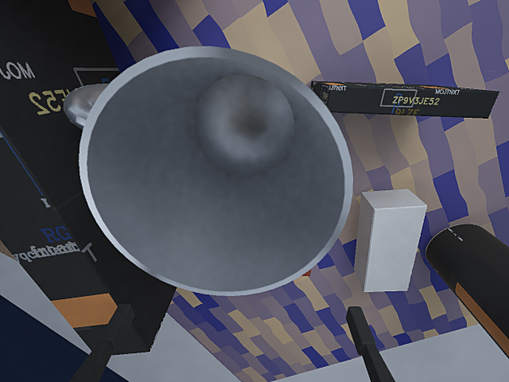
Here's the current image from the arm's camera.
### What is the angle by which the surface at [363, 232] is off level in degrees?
90°

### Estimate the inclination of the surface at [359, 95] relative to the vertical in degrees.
90°

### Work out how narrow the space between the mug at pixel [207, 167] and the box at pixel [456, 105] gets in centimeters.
0.8 centimeters

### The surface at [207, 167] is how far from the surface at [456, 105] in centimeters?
15.4 centimeters

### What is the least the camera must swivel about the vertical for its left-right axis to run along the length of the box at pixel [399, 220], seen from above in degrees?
84°

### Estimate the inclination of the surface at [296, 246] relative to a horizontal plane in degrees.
88°

